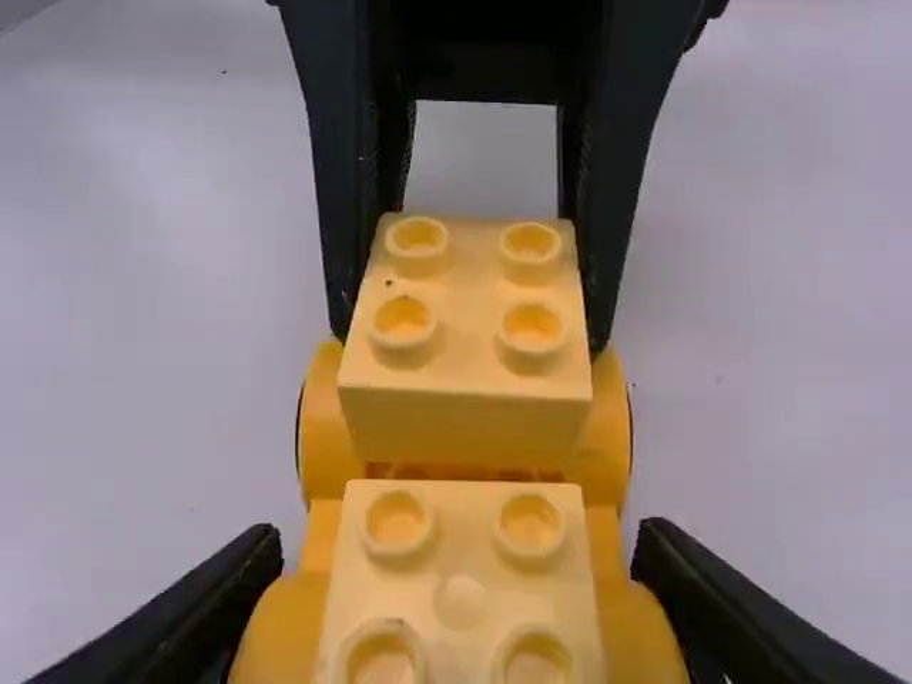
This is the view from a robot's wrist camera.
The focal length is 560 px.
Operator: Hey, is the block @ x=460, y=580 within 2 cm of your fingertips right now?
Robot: Nope
